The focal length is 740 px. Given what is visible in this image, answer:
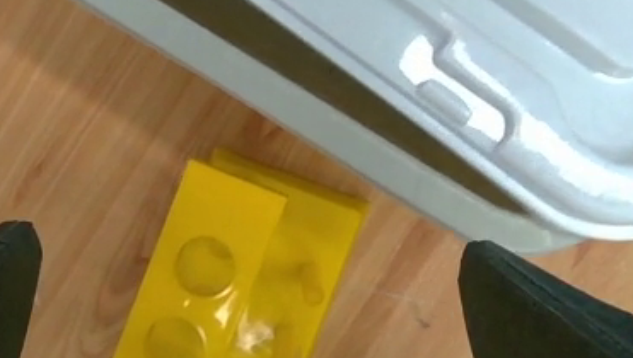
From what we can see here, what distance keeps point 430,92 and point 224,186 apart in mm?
98

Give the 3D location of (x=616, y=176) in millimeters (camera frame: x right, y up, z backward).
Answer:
(77, 1, -199)

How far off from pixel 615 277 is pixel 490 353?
0.828 ft

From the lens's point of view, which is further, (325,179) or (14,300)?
(325,179)

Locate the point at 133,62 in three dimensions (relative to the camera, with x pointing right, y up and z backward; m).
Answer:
(-0.090, 0.057, -0.353)

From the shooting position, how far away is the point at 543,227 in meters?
0.210

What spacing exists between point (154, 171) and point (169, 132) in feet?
0.068

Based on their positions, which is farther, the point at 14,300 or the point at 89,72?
the point at 89,72

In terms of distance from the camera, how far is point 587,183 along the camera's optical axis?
199 millimetres

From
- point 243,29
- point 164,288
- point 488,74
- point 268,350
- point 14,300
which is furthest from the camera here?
point 268,350

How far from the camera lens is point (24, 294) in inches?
5.56

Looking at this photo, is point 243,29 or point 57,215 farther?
point 57,215

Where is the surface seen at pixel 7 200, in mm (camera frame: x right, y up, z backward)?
(-154, -11, -355)

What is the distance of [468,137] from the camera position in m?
0.196

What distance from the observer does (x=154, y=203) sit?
35.6 centimetres

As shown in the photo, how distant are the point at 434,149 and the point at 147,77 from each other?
18.5cm

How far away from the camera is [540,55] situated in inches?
7.73

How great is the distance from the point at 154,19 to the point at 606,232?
0.137m

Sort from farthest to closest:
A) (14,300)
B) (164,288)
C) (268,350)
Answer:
(268,350) > (164,288) > (14,300)

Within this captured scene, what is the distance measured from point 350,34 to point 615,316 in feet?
0.357

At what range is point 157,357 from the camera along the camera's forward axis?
0.268 meters

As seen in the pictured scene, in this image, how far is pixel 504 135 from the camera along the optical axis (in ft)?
0.642

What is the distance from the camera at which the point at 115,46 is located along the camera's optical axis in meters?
0.352
